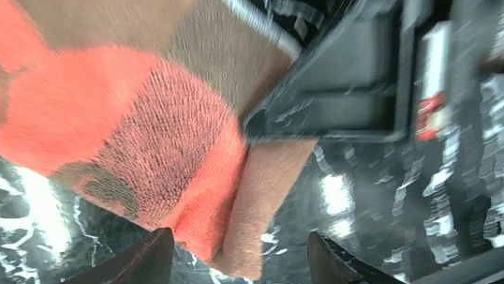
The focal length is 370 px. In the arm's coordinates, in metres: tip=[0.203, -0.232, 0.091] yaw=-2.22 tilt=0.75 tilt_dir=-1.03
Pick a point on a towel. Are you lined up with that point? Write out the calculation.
Towel: at (113, 80)
Going straight down, the gripper lands at: (206, 211)
Offset right in the picture ≈ -0.046 m
Offset up in the picture ≈ 0.068 m
Picture right, in the arm's axes = (cos(yaw), sin(yaw)) = (cos(-2.22), sin(-2.22)) = (-0.605, -0.797)
Picture up, in the arm's axes = (-sin(yaw), cos(yaw)) = (0.797, -0.605)
Move = offset right × picture right + offset up × picture up = -0.046 × (-0.605, -0.797) + 0.068 × (0.797, -0.605) = (0.082, -0.004) m
Goal = tip + move = (0.203, -0.232) + (0.082, -0.004) = (0.285, -0.236) m
Length of the move = √(0.082² + (-0.004)²) = 0.082 m
Lined up (within 0.02 m)? 0.082 ≥ 0.02, so no
